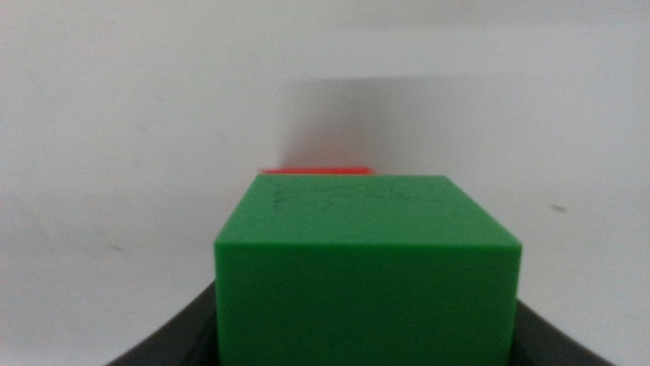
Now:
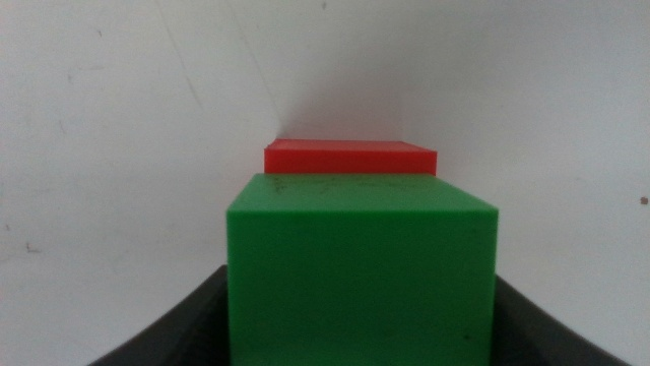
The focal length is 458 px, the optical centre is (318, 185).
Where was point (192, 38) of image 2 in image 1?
[220, 100]
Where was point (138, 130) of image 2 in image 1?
[184, 162]
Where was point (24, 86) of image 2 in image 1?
[111, 135]
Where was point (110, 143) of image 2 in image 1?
[165, 172]
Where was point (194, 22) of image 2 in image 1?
[221, 89]
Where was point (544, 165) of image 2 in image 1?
[475, 181]
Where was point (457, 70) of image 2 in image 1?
[405, 115]
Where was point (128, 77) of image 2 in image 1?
[178, 127]
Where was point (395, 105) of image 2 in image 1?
[361, 140]
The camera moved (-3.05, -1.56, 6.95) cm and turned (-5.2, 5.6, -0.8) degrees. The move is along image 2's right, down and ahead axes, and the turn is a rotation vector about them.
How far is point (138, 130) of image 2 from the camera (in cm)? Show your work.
Match in image 1: (184, 162)
Lens distortion: small
Corrected for the turn = (184, 162) rotated by (5.2, -5.6, 0.8) degrees = (133, 116)
Shift in y = 116 - 130 = -14 px
Pixels from centre = 116 - 185 = -69 px
Depth = (focal length × move down - pixels from centre × move ahead) / shift = (458 × (-1.56) - (-69) × 6.95) / (-14) = (-714.48 - (-479.55)) / (-14) = -234.93 / (-14) = 16.8 cm
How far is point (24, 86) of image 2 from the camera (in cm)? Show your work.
Match in image 1: (111, 135)
Lens distortion: small
Corrected for the turn = (111, 135) rotated by (5.2, -5.6, 0.8) degrees = (52, 85)
Shift in x = 52 - 24 = 28 px
Pixels from centre = 52 - 318 = -266 px
Depth = (focal length × move right - pixels from centre × move ahead) / shift = (458 × (-3.05) - (-266) × 6.95) / 28 = (-1396.9 - (-1848.7)) / 28 = 451.8 / 28 = 16.1 cm
